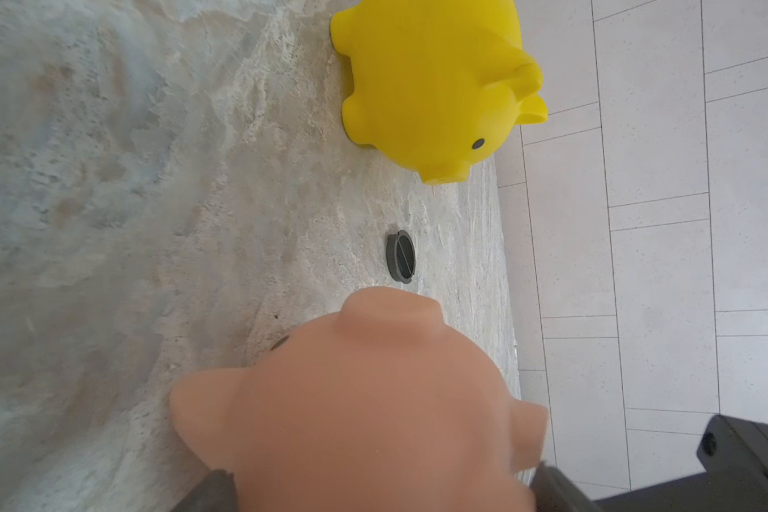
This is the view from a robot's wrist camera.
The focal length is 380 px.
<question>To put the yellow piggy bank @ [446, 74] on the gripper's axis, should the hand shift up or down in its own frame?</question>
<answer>Up</answer>
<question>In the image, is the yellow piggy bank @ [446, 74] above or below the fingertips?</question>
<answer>Above</answer>
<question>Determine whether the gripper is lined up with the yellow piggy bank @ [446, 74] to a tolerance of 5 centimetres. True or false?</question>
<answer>False</answer>
